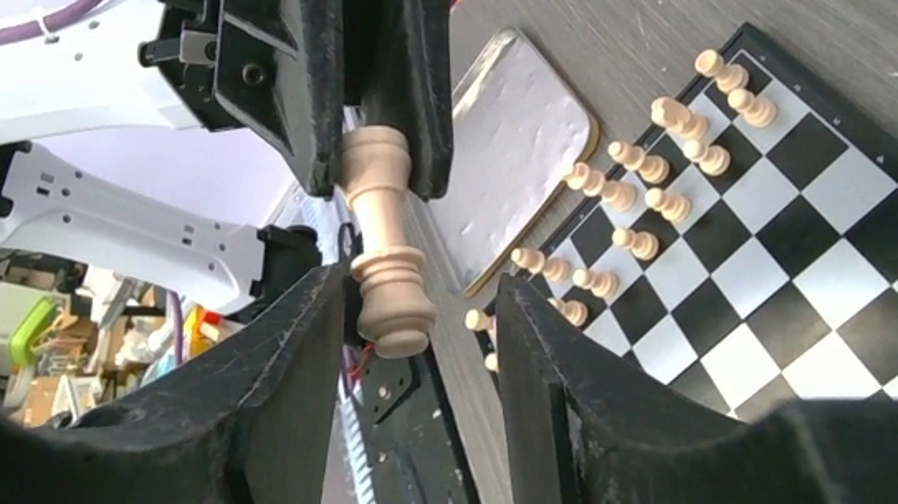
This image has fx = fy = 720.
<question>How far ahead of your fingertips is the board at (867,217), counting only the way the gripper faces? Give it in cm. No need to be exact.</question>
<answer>Approximately 12 cm</answer>
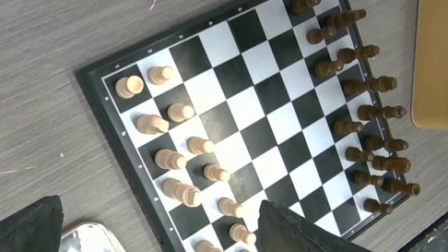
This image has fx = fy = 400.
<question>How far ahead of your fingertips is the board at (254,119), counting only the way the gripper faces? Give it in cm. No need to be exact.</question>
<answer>Approximately 19 cm</answer>
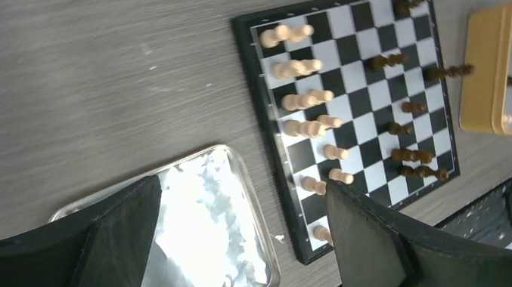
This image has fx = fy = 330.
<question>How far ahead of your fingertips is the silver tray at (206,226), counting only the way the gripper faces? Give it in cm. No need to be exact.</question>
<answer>Approximately 7 cm</answer>
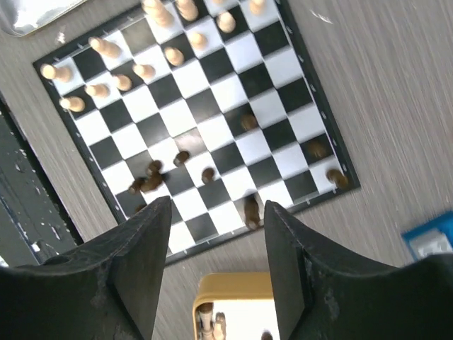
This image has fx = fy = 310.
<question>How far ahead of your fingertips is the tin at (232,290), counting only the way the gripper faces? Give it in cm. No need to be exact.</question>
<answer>Approximately 4 cm</answer>
